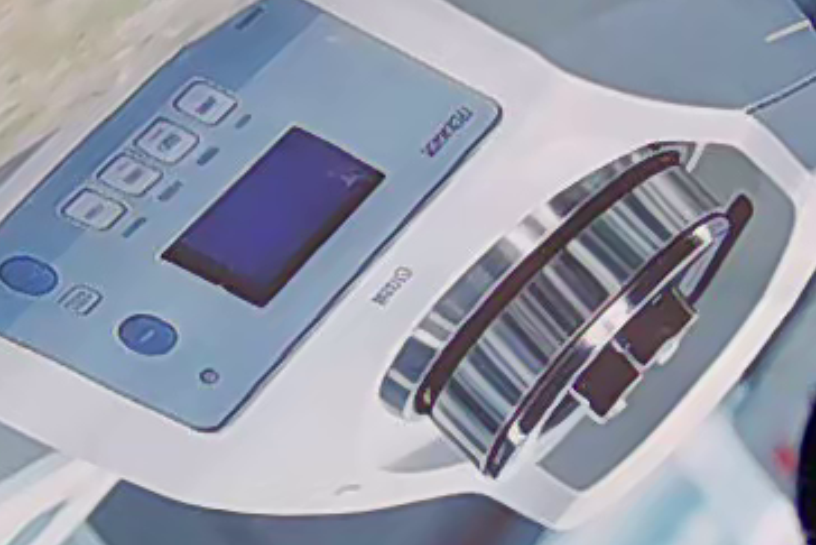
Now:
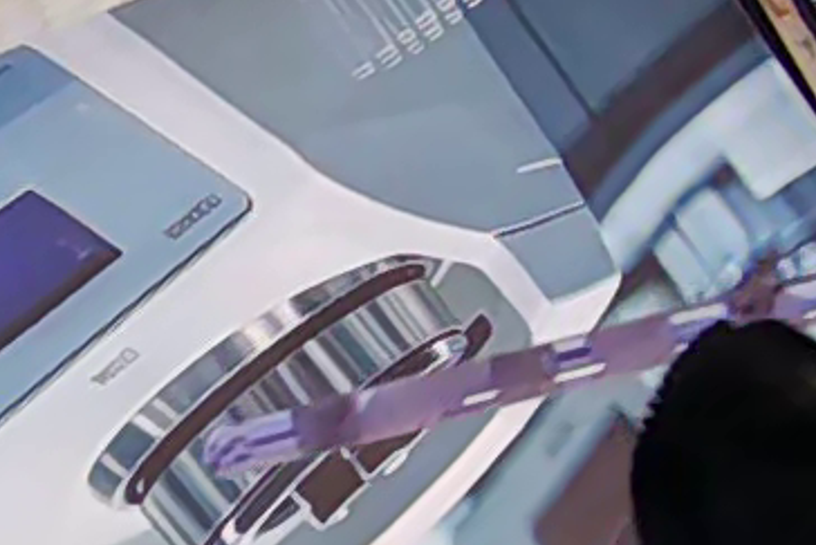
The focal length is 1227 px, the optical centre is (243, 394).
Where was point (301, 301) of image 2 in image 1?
[560, 202]
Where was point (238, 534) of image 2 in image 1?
[523, 434]
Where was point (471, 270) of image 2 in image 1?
[727, 149]
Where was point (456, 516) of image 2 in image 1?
[734, 399]
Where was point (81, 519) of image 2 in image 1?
[377, 431]
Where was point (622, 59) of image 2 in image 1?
out of view
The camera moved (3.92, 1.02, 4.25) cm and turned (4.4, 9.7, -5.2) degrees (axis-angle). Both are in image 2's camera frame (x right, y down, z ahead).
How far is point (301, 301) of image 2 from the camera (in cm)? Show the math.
In image 1: (560, 202)
Lens distortion: small
With the camera's turn undone = (560, 202) rotated by (-4.4, -9.7, 5.2) degrees = (355, 321)
Shift in x = 355 - 301 = 54 px
Pixels from centre = 355 - 243 = 112 px
Depth = (focal length × move right - pixels from centre × move ahead) / shift = (1227 × 3.92 - 112 × 4.25) / 54 = (4809.84 - 476) / 54 = 4333.84 / 54 = 80.3 cm
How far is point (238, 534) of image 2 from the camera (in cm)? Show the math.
In image 1: (523, 434)
Lens distortion: small
With the camera's turn undone = (523, 434) rotated by (-4.4, -9.7, 5.2) degrees = (303, 542)
Shift in x = 303 - 238 = 65 px
Pixels from centre = 303 - 243 = 60 px
Depth = (focal length × move right - pixels from centre × move ahead) / shift = (1227 × 3.92 - 60 × 4.25) / 65 = (4809.84 - 255) / 65 = 4554.84 / 65 = 70.1 cm
